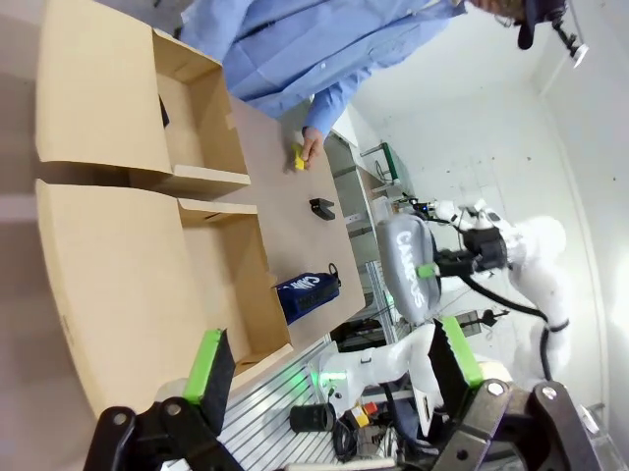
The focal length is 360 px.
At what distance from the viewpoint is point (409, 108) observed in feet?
11.18

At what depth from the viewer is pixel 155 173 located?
402mm

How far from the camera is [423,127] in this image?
3469mm

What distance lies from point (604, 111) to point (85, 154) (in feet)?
10.75

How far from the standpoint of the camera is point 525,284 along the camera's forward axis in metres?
0.66

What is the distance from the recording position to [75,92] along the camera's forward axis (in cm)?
28.0

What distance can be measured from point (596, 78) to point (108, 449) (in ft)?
10.94

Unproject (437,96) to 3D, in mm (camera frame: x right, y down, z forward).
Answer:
(1230, -1439, 3219)

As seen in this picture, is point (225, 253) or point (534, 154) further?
point (534, 154)

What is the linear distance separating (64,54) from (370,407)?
1.23 metres

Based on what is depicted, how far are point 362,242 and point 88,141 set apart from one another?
222.3 centimetres

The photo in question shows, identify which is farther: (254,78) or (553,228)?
(254,78)

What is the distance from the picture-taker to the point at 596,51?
1.86 m

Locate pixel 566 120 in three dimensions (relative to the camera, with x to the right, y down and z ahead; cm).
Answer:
(240.7, -115.3, 266.8)

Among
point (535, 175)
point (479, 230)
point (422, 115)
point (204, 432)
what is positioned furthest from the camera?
point (422, 115)

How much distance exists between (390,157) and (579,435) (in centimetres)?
216.6

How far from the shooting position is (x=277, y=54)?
72.4 cm

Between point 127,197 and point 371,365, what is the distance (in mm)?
877

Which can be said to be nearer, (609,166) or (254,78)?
(254,78)

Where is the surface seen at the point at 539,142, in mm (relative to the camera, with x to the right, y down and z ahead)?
(2236, -977, 2973)

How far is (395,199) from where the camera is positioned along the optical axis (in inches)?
100.89

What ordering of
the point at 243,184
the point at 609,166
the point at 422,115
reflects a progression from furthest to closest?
the point at 422,115, the point at 609,166, the point at 243,184

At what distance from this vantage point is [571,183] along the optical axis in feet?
9.21
